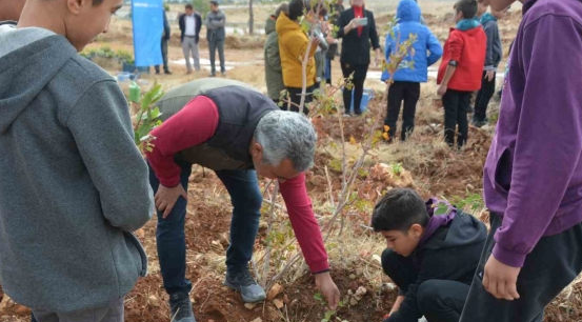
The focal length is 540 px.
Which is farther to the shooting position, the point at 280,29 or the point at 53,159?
the point at 280,29

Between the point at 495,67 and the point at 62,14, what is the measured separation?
20.4 feet

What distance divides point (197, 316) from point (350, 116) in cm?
483

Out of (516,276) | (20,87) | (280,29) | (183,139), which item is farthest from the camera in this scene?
(280,29)

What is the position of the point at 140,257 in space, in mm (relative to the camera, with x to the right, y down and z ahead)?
(-401, 257, 1422)

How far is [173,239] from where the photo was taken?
2.24 metres

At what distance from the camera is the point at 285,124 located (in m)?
1.83

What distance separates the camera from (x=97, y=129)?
1.13 m

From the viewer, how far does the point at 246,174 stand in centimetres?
244

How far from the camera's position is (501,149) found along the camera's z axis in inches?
56.1

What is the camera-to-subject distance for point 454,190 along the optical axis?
184 inches

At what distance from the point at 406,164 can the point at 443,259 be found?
316cm

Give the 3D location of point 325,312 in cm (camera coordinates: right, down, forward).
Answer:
(17, 73, 262)

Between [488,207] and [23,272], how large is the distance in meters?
1.19

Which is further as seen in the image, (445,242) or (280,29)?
(280,29)

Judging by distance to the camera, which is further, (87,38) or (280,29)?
(280,29)

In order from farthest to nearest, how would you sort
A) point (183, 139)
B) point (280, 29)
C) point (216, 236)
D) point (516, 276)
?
point (280, 29), point (216, 236), point (183, 139), point (516, 276)

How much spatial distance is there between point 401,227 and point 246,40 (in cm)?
2221

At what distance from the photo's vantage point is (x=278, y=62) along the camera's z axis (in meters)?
5.63

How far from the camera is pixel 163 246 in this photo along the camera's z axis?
2240 mm

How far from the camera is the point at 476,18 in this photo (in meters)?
5.89

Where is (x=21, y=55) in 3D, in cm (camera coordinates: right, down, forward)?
(-55, -22, 109)

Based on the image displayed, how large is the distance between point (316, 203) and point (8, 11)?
278 centimetres
